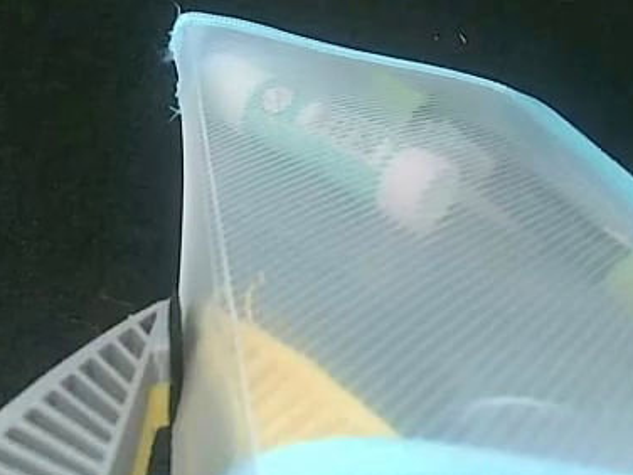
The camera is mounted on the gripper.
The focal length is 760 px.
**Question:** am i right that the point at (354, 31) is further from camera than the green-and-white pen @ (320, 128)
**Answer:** Yep.

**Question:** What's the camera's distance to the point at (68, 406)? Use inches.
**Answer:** It's 4.4 in away.

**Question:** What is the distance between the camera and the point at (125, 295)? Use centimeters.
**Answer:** The camera is 25.9 cm from the point at (125, 295).

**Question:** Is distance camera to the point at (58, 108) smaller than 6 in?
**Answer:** Nope.

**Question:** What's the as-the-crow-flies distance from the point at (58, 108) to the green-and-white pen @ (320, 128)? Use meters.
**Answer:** About 0.094 m.

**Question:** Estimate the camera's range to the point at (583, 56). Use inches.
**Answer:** I'd estimate 11.1 in.

